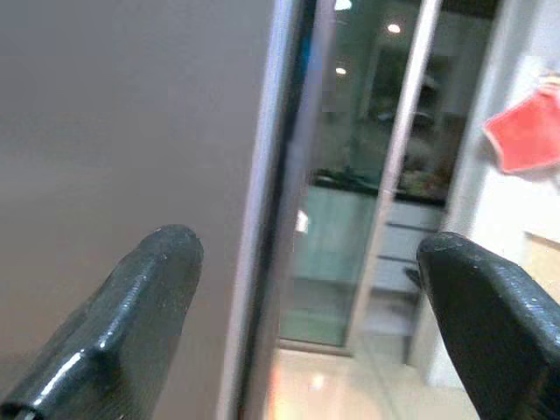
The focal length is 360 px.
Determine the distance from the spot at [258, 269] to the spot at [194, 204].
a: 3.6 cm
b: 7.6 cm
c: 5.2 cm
b
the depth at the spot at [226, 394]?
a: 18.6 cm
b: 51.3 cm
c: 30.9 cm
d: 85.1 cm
c
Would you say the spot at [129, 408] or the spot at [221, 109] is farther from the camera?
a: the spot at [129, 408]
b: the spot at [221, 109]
b
